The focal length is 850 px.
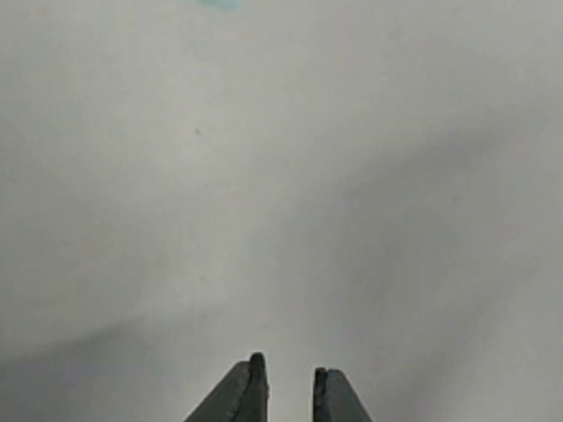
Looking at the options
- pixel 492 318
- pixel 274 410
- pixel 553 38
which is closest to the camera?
pixel 274 410

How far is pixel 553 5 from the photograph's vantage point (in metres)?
0.359

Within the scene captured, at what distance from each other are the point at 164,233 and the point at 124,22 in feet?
0.145

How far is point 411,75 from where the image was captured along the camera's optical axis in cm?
26.8

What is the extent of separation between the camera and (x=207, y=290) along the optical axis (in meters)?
0.196

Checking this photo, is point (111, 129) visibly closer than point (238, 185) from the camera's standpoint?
Yes

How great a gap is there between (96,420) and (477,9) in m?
0.204

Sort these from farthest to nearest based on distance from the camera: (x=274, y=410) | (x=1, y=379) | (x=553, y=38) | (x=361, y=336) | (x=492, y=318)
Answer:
1. (x=553, y=38)
2. (x=492, y=318)
3. (x=361, y=336)
4. (x=274, y=410)
5. (x=1, y=379)

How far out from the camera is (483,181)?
309mm

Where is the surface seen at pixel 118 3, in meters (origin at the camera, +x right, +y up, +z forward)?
(-0.032, 0.041, 0.176)

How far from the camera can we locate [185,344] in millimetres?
190

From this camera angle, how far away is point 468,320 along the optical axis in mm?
300

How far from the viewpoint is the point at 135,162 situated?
0.179 metres

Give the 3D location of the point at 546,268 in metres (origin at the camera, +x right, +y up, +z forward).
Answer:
(0.113, -0.025, 0.357)

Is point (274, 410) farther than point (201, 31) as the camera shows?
Yes

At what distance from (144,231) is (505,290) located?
0.613 ft

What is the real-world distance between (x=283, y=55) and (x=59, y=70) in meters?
0.069

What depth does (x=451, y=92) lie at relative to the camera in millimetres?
288

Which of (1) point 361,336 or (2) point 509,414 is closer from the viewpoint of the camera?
(1) point 361,336

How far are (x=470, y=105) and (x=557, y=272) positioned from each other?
0.358ft

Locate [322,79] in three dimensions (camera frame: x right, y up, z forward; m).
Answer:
(0.011, 0.035, 0.231)

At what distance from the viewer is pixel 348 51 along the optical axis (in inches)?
9.48

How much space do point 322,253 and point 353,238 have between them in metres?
0.015
